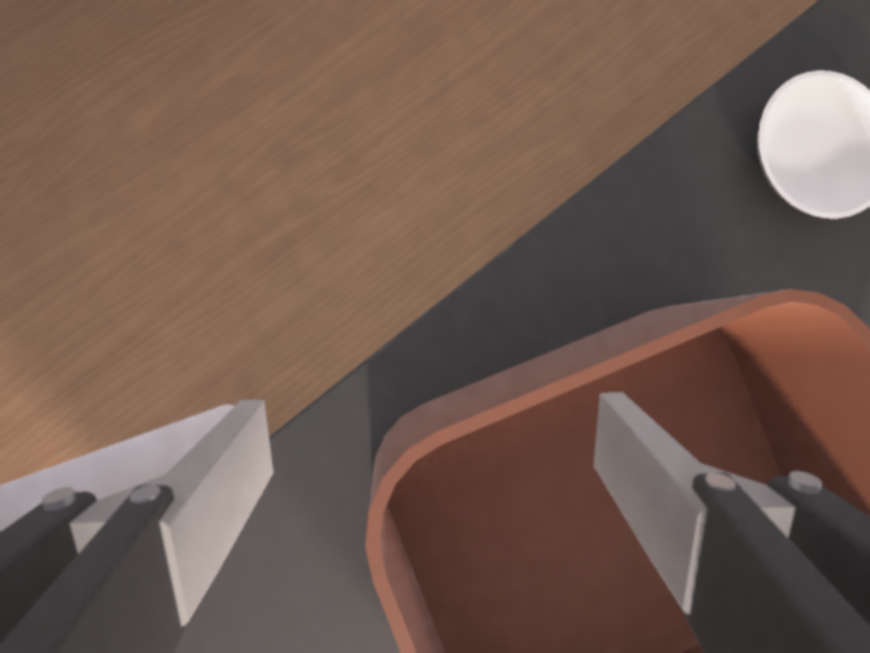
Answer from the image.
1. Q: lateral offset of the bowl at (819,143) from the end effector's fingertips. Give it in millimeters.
253 mm right.
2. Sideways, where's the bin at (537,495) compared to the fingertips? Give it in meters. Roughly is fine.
Just about 0.06 m right.
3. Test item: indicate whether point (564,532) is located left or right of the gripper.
My answer: right.
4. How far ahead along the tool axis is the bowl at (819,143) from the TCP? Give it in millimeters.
206 mm ahead.
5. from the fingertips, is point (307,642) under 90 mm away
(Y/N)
N
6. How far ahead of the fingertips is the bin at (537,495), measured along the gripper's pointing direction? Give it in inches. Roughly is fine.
Around 5 in to go.
